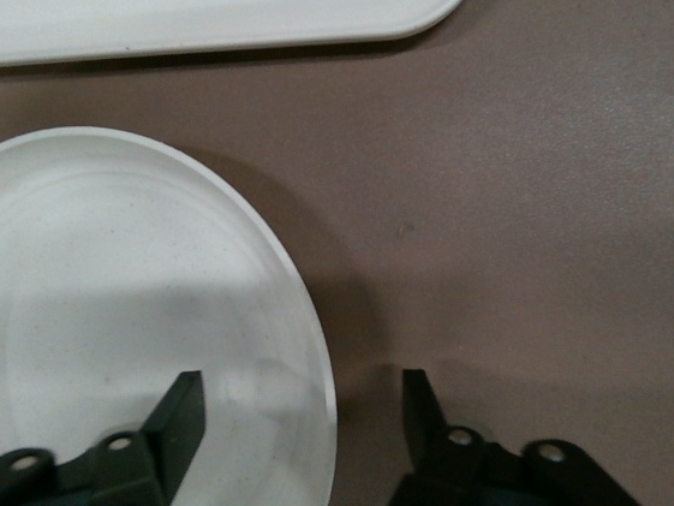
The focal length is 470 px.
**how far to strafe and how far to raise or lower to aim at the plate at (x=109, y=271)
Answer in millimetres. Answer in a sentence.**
Getting the TCP in line with the plate at (x=109, y=271) takes 75 mm to the left and 38 mm up.

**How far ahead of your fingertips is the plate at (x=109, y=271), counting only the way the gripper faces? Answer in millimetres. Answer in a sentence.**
The gripper's remaining advance to be level with the plate at (x=109, y=271) is 19 mm.

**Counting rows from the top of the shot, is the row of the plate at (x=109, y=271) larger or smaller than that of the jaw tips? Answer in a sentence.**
The row number is smaller for the plate at (x=109, y=271).

